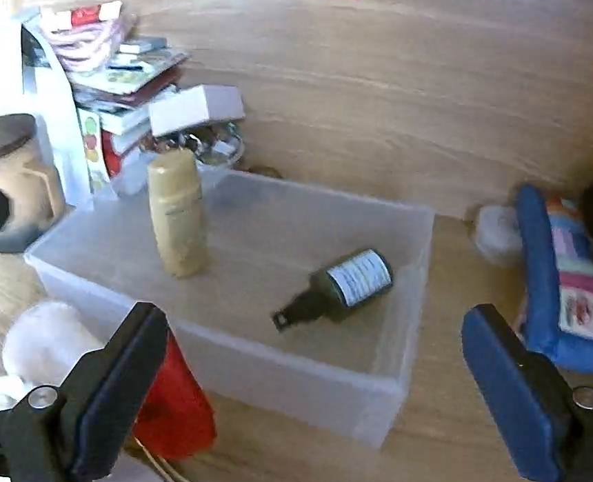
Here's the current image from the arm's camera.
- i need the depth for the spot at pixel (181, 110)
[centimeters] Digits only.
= 38
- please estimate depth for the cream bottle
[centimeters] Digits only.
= 32
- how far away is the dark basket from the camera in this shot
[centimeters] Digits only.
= not in frame
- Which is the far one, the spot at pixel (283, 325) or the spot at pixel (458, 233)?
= spot at pixel (458, 233)
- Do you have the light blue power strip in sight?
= nope
